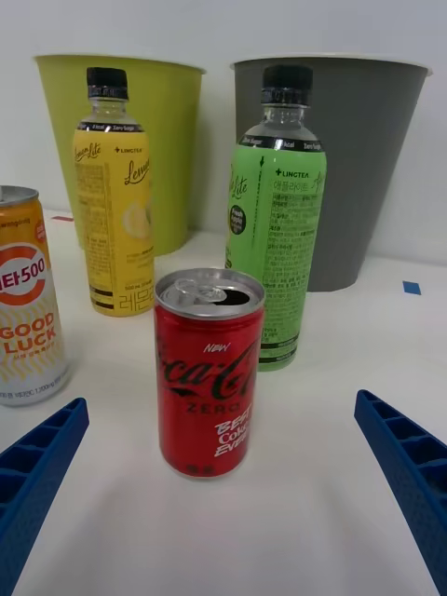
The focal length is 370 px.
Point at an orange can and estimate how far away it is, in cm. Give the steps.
Location: (32, 346)
Opposite edges: (33, 190), (33, 402)
Size in pixels = 402 - 190 = 212 px
Real size ≈ 13.4 cm
Depth = focal length · real size / size in pixels = 370 · 13.4 / 212 = 23.4 cm
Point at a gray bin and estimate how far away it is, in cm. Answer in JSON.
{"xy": [362, 118], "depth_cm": 33.0}
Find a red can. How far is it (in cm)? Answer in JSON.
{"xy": [209, 338], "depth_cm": 15.4}
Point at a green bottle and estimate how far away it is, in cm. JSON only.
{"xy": [278, 177], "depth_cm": 21.8}
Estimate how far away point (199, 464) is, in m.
0.19
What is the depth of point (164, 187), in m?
0.46
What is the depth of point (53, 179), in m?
0.65
